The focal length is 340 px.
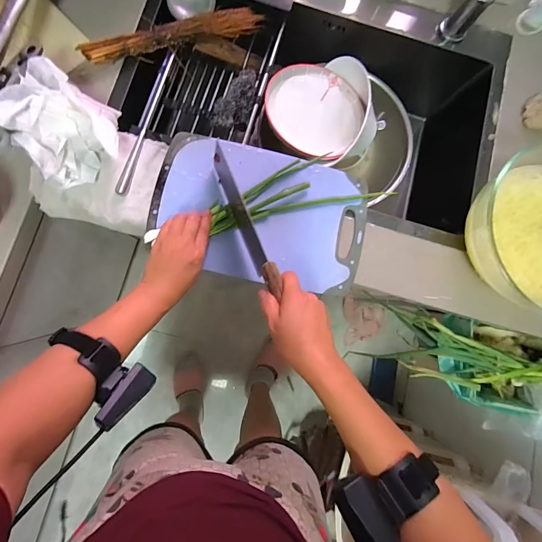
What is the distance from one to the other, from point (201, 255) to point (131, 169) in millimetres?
191

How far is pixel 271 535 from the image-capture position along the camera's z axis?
0.363 m

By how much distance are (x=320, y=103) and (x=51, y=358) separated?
2.047 feet

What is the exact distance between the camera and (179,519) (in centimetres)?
36.1

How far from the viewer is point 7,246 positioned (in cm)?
50.1

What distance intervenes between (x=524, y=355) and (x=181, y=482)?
28.38 inches

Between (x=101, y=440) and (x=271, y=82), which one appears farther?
(x=101, y=440)

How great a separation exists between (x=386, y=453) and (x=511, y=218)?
16.15 inches

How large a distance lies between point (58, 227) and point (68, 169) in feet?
0.828

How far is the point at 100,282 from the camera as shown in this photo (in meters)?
0.917

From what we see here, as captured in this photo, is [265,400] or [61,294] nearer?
[61,294]

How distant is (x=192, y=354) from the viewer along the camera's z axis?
1251mm

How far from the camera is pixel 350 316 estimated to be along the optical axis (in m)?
1.317

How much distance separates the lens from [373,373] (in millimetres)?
1316

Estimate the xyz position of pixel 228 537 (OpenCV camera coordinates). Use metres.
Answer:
(-0.042, 0.252, 0.348)

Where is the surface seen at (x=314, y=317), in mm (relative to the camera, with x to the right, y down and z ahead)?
(49, 52, 403)

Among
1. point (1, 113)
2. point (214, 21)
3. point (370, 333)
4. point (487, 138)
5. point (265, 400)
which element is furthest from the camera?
point (370, 333)

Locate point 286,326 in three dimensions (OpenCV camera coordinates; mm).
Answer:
(17, 61, 398)

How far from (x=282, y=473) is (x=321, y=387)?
34.1 cm

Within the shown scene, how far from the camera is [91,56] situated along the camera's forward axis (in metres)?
0.501

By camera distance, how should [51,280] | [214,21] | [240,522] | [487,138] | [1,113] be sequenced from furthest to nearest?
[51,280] > [487,138] > [214,21] > [1,113] > [240,522]

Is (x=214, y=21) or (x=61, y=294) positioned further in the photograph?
(x=61, y=294)

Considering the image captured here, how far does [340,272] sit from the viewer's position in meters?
0.553
